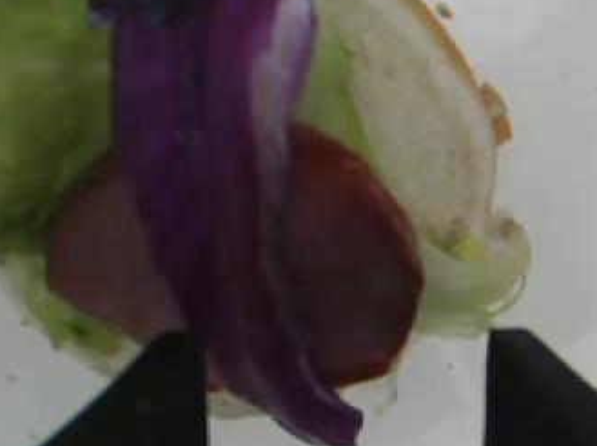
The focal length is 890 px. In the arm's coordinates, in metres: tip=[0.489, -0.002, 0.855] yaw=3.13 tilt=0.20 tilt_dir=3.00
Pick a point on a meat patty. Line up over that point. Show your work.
Meat patty: at (349, 240)
Where the gripper would land: (322, 323)
Error right in the picture ≈ 0.004 m
Error up in the picture ≈ 0.015 m
Picture right, in the arm's axes = (cos(yaw), sin(yaw)) = (cos(3.13), sin(3.13)) = (-1.000, 0.012)
Picture up, in the arm's axes = (-sin(yaw), cos(yaw)) = (-0.012, -1.000)
Move = error right × picture right + error up × picture up = 0.004 × (-1.000, 0.012) + 0.015 × (-0.012, -1.000) = (-0.004, -0.015) m
Goal = tip + move = (0.489, -0.002) + (-0.004, -0.015) = (0.485, -0.017) m
Distance to move = √((-0.004)² + (-0.015)²) = 0.016 m
Lined up already (within 0.02 m)? 0.016 < 0.02, so yes
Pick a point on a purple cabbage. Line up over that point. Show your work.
Purple cabbage: at (213, 31)
Where the gripper would land: (322, 323)
Error right in the picture ≈ -0.015 m
Error up in the picture ≈ 0.049 m
Picture right, in the arm's axes = (cos(yaw), sin(yaw)) = (cos(3.13), sin(3.13)) = (-1.000, 0.012)
Picture up, in the arm's axes = (-sin(yaw), cos(yaw)) = (-0.012, -1.000)
Move = error right × picture right + error up × picture up = -0.015 × (-1.000, 0.012) + 0.049 × (-0.012, -1.000) = (0.014, -0.049) m
Goal = tip + move = (0.489, -0.002) + (0.014, -0.049) = (0.503, -0.051) m
Distance to move = √(0.014² + (-0.049)²) = 0.051 m
Lined up already (within 0.02 m)? 0.051 ≥ 0.02, so no
